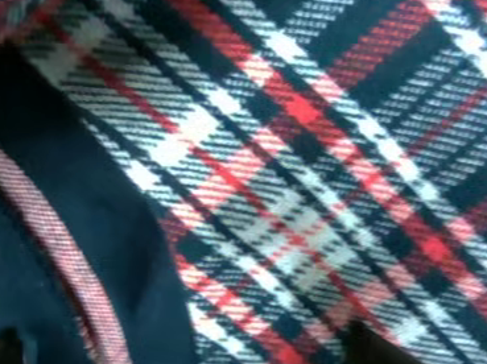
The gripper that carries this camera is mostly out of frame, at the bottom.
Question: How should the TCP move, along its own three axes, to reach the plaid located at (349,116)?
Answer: 0.034 m to the right, 0.048 m up, 0.016 m forward.

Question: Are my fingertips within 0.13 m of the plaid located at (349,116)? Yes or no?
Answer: Yes.

